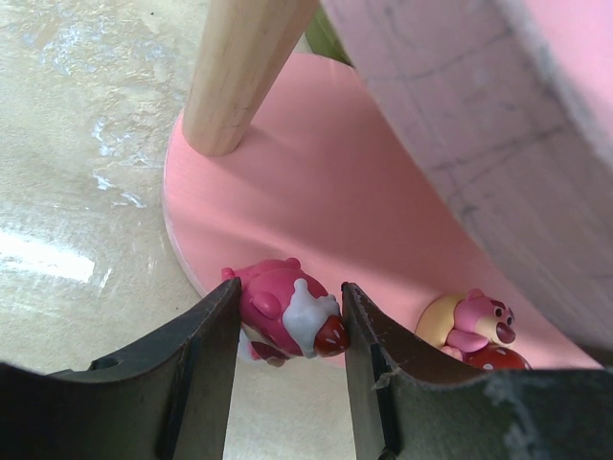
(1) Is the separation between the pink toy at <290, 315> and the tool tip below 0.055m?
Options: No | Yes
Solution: Yes
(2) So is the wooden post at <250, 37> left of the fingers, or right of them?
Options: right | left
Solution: left
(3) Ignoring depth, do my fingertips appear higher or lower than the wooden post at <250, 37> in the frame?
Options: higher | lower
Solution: lower
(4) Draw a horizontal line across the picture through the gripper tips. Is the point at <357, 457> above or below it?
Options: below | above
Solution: below
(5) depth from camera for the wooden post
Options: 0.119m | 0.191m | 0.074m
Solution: 0.119m
